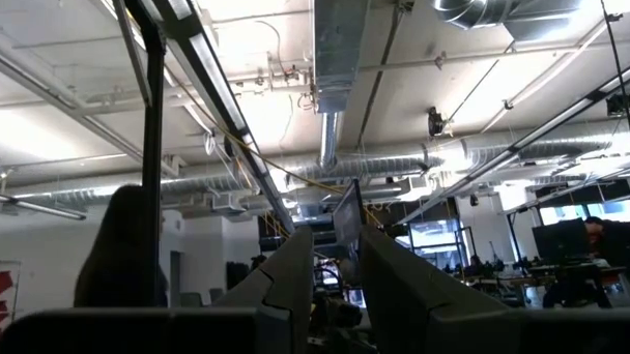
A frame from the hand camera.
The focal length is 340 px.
Figure out whether pixel (307,203) or pixel (500,148) is nearer the camera.
=> pixel (500,148)
What's the depth of pixel (431,205) in this frame?
=> 543 cm
Is pixel (380,150) further away from the camera than pixel (225,234)? Return a boolean.
=> false
Distance between pixel (225,234) and pixel (500,148) please
=> 438 cm
From the camera's point of view, is pixel (441,252) more than 200 cm away? Return a boolean.
=> true
What distance is pixel (283,154) from the camera at?
=> 460 cm
distance pixel (380,150) and pixel (431,205)
=> 157 cm
